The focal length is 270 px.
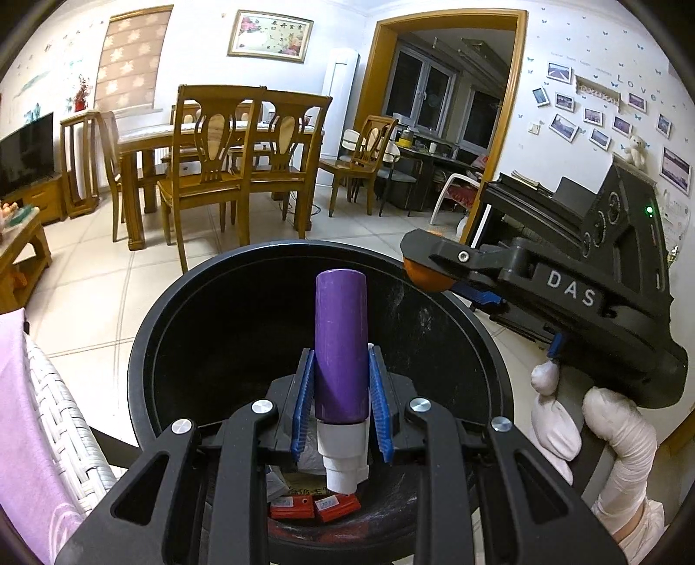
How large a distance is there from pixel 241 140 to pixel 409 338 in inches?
55.99

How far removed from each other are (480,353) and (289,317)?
0.649 feet

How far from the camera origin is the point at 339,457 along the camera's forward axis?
10.1 cm

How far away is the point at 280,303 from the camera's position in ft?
0.911

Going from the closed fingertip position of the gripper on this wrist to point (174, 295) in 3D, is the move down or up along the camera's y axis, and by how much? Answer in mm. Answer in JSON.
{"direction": "up", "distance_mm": 32}

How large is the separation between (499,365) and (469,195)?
280.8cm

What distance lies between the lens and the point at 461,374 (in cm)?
22.4

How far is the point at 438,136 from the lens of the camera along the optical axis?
386.8 centimetres

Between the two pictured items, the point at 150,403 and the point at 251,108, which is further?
the point at 251,108

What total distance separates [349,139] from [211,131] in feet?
6.706

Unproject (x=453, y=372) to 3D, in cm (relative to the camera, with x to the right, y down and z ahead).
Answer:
(10.7, 7.7, 23.4)

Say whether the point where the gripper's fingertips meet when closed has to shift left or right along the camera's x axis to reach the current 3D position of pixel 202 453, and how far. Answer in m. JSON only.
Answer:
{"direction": "left", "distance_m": 0.041}

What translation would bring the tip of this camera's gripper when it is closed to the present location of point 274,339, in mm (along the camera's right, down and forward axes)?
(-75, 17, 158)

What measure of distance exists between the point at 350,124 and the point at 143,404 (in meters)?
3.670

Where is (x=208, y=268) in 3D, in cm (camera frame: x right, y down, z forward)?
(-11.3, -2.0, 20.8)

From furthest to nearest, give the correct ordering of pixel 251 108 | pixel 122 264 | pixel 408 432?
1. pixel 122 264
2. pixel 251 108
3. pixel 408 432

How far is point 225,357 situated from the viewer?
243 millimetres

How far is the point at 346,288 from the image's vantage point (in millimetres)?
118

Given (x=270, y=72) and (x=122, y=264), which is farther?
(x=270, y=72)

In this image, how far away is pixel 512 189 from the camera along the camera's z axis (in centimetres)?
130.7

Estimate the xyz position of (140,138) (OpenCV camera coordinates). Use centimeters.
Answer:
(-116.0, -88.4, 102.9)

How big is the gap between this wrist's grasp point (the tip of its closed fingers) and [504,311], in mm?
140

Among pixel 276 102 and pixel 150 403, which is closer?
pixel 150 403

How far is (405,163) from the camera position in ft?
8.534

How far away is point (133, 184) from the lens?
3.895ft

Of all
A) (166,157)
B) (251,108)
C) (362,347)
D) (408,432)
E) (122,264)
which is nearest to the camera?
(408,432)

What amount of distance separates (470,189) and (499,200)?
139.6cm
